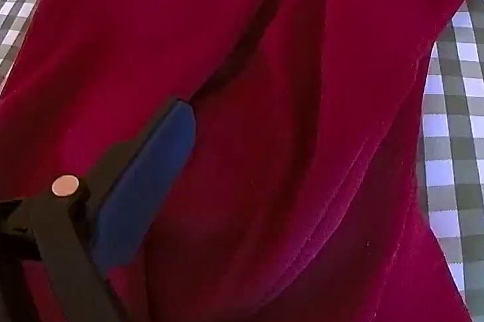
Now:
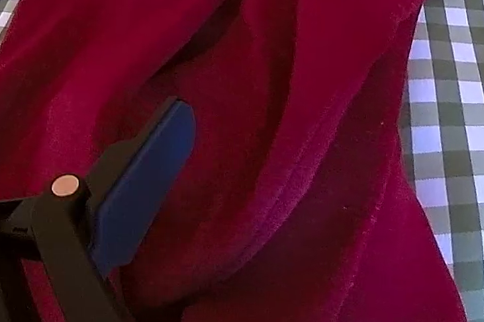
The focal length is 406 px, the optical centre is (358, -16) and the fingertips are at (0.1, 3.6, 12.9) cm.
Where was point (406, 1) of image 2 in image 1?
[422, 39]
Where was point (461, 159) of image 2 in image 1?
[473, 192]
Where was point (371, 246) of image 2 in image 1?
[391, 280]
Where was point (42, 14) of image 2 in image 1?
[53, 38]
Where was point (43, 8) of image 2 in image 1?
[54, 32]
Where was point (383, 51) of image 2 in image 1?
[405, 95]
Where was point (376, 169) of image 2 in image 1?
[397, 208]
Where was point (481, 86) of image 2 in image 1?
out of view
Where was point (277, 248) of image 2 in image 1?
[303, 283]
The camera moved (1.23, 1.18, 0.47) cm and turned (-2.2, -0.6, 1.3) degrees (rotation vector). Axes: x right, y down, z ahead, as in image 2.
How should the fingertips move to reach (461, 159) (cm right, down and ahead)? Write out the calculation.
In image 1: (473, 192)
Lens distortion: too large to triangulate
Estimated depth: about 18.2 cm
Right of the camera: about 5.1 cm
Down from the camera: about 8.6 cm
Offset = (right, down, depth) - fingertips = (5.1, 8.6, 18.2) - (0.1, 3.6, 12.9) = (5.0, 5.0, 5.3) cm
Between the fingers? no
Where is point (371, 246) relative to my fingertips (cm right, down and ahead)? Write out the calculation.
In image 1: (391, 280)
Lens distortion: too large to triangulate
Estimated depth: about 14.4 cm
Right of the camera: about 0.5 cm
Down from the camera: about 11.0 cm
Offset = (right, down, depth) - fingertips = (0.5, 11.0, 14.4) - (0.1, 3.6, 12.9) = (0.4, 7.4, 1.5) cm
Between the fingers? no
